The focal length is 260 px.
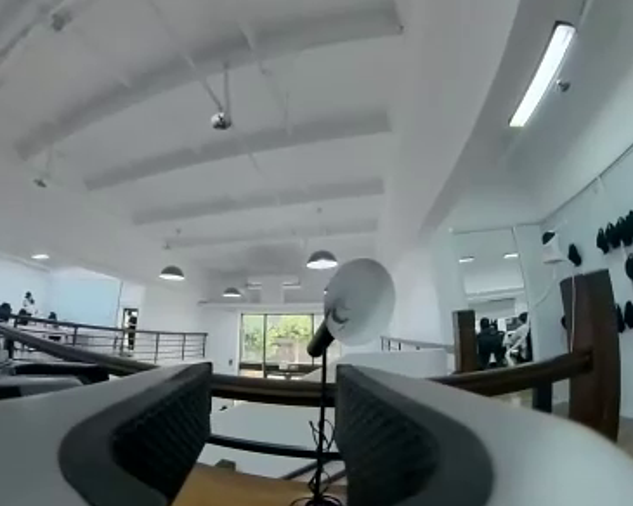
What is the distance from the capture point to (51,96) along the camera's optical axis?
1993mm

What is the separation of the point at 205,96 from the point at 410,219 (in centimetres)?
309.3

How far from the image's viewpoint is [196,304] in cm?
652.9

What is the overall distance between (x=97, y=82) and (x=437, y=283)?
5063mm

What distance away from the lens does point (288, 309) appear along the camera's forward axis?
276.28 inches

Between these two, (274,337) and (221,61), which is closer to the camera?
(221,61)

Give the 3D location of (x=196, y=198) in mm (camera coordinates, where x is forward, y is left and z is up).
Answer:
(4973, 2462, 1136)

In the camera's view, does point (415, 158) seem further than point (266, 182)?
No

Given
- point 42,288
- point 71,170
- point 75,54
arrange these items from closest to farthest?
point 75,54 < point 71,170 < point 42,288

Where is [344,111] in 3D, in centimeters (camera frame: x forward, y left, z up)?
(335.3, -42.9, 192.9)

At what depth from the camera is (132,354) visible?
5.319 m

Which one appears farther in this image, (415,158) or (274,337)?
(274,337)

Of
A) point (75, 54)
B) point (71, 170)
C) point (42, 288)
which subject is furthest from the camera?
point (42, 288)

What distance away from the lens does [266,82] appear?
257.6cm

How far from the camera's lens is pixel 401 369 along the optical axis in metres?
2.111

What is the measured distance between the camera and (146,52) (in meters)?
1.989

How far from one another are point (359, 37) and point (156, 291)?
6.608m

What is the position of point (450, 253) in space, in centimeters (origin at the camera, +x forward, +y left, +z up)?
(357.5, -186.8, -2.4)

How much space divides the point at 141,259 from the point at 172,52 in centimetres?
490.5

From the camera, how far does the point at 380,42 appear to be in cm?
234.4

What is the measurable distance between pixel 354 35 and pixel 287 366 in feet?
22.905

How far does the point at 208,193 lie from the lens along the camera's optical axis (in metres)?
4.834

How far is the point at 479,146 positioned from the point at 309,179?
3.434m
